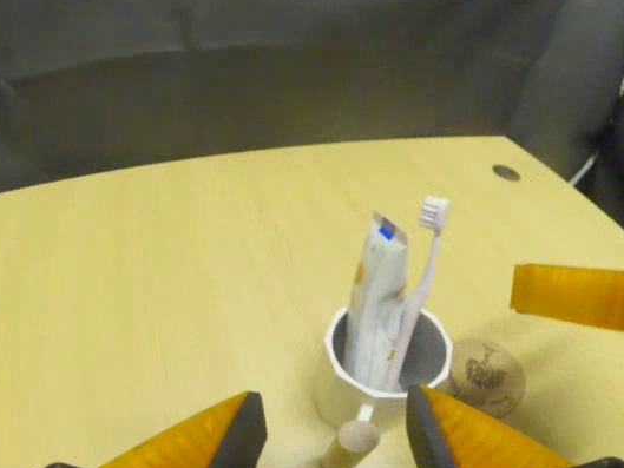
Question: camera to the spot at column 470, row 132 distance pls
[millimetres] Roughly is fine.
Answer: 747

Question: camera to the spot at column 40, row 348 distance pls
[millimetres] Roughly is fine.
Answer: 276

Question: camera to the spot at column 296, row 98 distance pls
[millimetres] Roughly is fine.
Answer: 597

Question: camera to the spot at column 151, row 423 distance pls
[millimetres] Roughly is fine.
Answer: 246

